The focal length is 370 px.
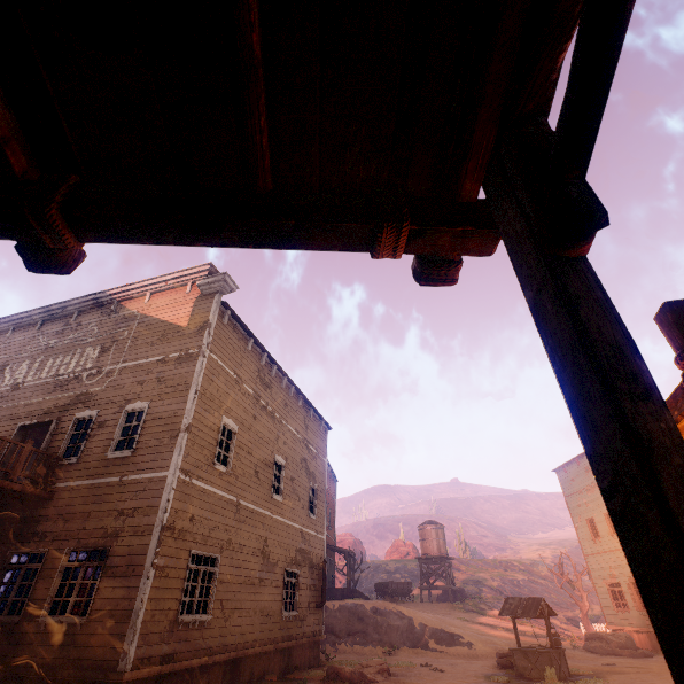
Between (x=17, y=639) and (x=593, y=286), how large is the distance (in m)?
13.0

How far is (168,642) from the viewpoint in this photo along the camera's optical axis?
8.38 meters

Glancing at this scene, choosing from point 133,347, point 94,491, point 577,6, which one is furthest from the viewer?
point 133,347

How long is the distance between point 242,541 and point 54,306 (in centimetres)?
1281

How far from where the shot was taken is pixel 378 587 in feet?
105

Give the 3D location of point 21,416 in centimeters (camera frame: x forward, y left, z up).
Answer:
(1282, 1132, -263)

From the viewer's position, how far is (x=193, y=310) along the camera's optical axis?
1331 cm

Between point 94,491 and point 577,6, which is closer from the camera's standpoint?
point 577,6

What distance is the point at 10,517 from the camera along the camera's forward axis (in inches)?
408

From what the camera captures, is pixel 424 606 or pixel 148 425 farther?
pixel 424 606

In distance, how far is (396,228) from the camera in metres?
1.53

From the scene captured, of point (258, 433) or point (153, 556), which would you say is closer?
point (153, 556)

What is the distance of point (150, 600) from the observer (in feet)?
26.8

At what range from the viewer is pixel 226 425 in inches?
485

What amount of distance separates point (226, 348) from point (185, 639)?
834cm

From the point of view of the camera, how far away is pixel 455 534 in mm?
76253

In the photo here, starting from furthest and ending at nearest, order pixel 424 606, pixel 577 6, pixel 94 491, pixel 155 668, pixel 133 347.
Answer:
pixel 424 606 > pixel 133 347 > pixel 94 491 > pixel 155 668 > pixel 577 6

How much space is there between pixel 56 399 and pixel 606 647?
28496 millimetres

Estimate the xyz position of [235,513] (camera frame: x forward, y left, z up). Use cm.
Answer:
(1188, 350, -564)

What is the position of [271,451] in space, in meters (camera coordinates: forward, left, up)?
(15.00, 2.93, -4.53)

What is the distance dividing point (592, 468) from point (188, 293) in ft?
48.4

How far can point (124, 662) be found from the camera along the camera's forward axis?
24.0ft

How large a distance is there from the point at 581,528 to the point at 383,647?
16.9 metres
